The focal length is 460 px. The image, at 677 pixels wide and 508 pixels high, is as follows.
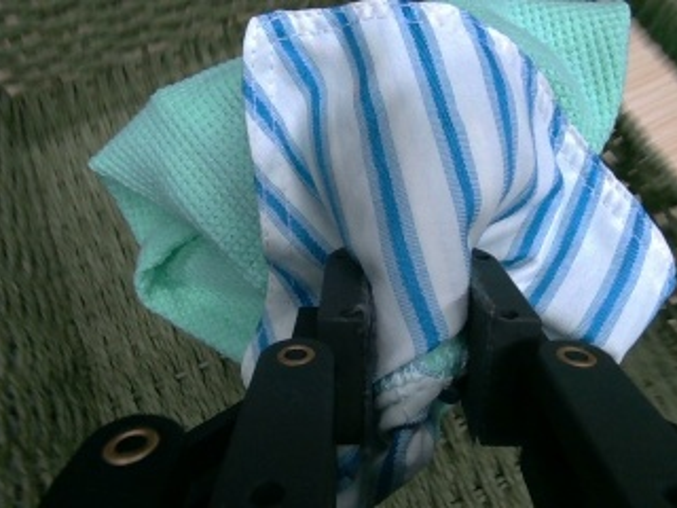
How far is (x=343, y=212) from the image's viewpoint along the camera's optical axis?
3.52 inches

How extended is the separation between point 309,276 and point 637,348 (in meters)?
0.18

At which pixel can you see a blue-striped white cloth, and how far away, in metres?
[428, 178], 0.082 metres

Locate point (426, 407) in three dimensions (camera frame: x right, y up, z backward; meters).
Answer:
(0.017, -0.029, -0.087)

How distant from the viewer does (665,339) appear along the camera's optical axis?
20.6 centimetres

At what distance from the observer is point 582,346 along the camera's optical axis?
70 mm

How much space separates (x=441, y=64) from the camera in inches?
3.27

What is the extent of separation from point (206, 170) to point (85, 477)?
0.07m

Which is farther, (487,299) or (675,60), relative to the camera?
(675,60)

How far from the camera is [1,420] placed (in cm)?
15.9

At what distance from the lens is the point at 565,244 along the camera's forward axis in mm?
95

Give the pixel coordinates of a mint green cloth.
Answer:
(183, 212)

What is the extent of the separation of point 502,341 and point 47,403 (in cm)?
18.4

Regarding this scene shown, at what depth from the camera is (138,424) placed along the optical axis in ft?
0.21

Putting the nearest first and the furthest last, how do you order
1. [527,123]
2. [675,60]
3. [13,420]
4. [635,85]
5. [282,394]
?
1. [282,394]
2. [527,123]
3. [675,60]
4. [13,420]
5. [635,85]

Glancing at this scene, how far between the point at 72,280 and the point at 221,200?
0.16 meters

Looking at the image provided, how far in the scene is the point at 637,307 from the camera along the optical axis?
0.309 ft

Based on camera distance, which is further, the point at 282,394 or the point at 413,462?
the point at 413,462

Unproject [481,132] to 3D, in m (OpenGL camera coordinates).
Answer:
(0.026, 0.022, -0.083)
